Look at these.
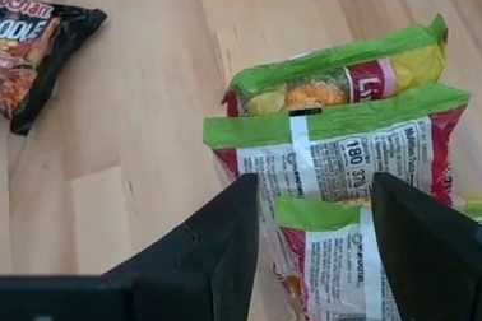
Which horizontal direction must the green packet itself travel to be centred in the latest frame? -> Left.
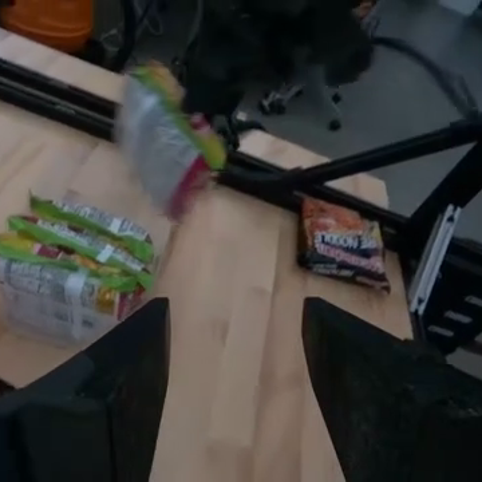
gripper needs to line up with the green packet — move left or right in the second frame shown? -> Left.
